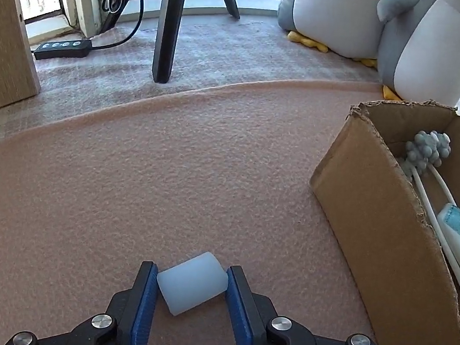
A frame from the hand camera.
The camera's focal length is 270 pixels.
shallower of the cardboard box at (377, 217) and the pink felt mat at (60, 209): the cardboard box
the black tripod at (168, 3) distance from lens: 17.5 cm
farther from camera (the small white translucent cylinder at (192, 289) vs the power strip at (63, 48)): the power strip
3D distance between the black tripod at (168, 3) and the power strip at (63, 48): 12.7 cm
